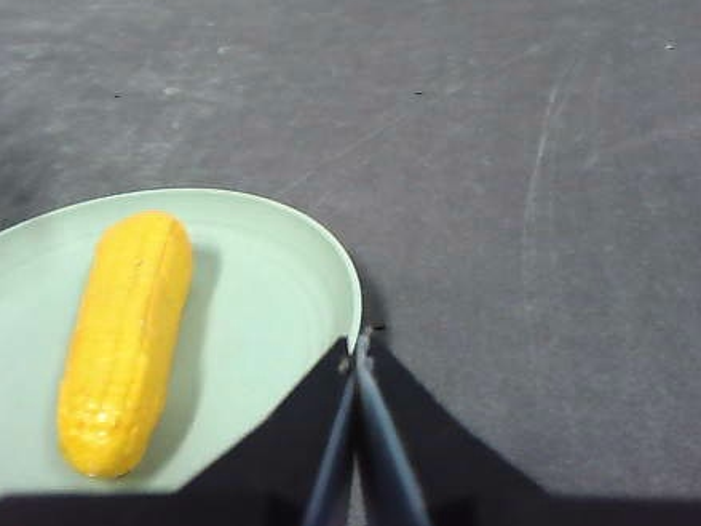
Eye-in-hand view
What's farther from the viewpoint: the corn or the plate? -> the plate
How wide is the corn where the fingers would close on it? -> roughly 0.038 m
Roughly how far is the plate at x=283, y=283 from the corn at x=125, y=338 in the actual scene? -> roughly 0.086 m
